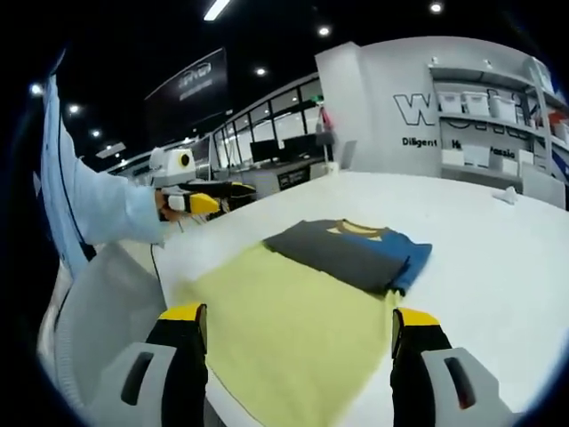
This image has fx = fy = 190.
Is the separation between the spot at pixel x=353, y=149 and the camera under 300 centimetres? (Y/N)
Y
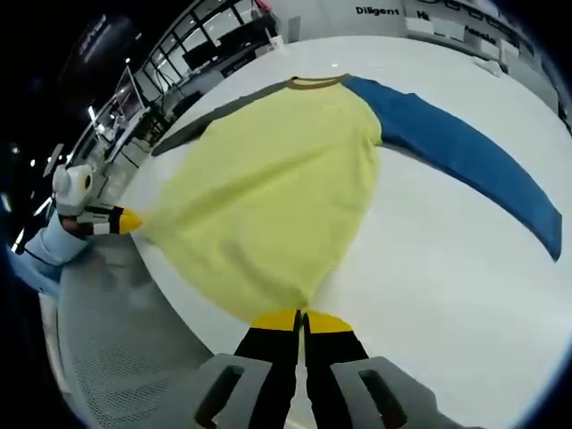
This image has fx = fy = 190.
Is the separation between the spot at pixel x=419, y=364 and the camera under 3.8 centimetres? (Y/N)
N
